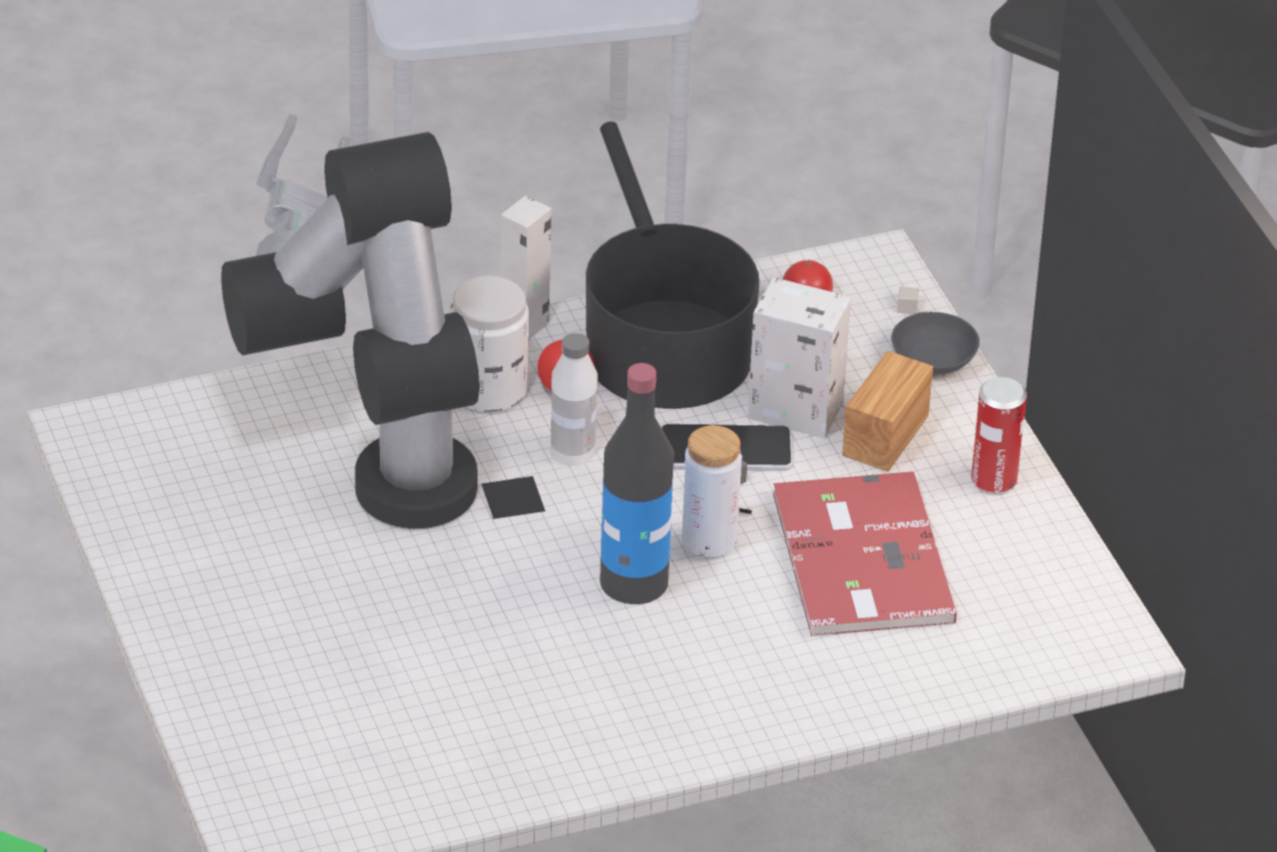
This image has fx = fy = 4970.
The distance from the camera to the bowl @ x=936, y=340 is 5.79 m.
By my estimate, the bottle @ x=637, y=499 is 5.34 m from the camera.
The depth of the can @ x=998, y=435 is 5.53 m.
The surface at x=883, y=192 lies at roughly 7.10 m from the camera.
The camera sees the book @ x=863, y=554 at a depth of 5.49 m.
In this image, the depth of the surface at x=539, y=374 is roughly 5.68 m.
A string stretched from the can @ x=998, y=435 to the bottle @ x=637, y=499 would measure 0.45 m.
Along the camera's viewing axis, the surface at x=347, y=338 is 6.82 m out.
